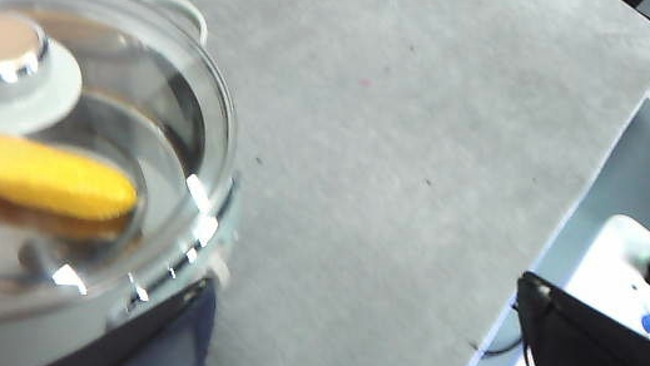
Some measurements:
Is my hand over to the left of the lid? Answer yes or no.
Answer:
no
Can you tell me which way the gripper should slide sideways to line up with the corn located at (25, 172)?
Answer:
left
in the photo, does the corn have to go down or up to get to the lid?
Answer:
up
